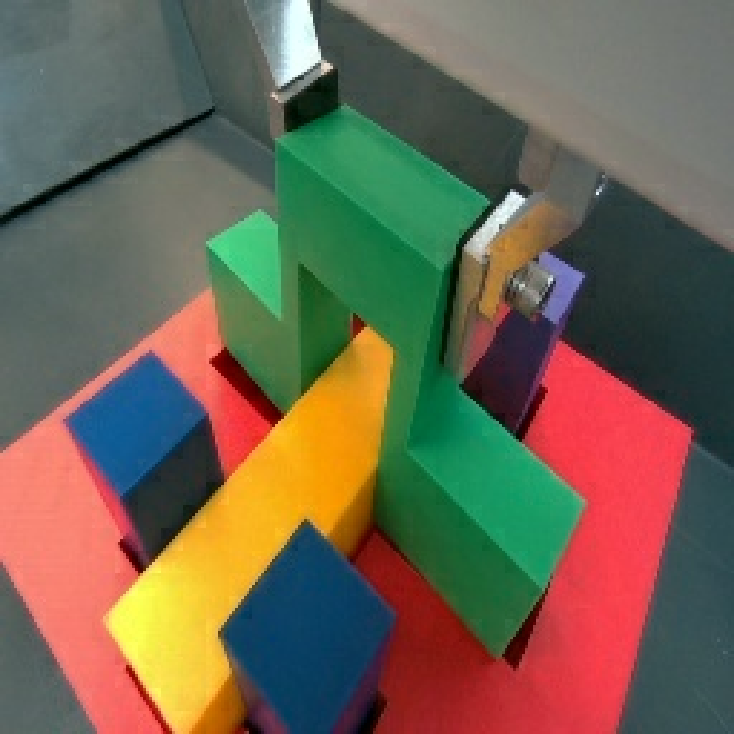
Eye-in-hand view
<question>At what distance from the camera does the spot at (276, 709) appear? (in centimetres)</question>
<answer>It's about 9.4 centimetres away.</answer>
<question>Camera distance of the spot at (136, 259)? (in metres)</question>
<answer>Somewhere near 0.333 metres.</answer>
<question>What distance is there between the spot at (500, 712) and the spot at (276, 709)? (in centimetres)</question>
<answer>8.9 centimetres</answer>
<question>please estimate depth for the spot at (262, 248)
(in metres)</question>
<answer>Close to 0.193 metres.</answer>
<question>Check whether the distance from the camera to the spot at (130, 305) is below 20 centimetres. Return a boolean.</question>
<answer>False</answer>
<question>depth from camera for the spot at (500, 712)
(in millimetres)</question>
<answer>About 147 millimetres.</answer>
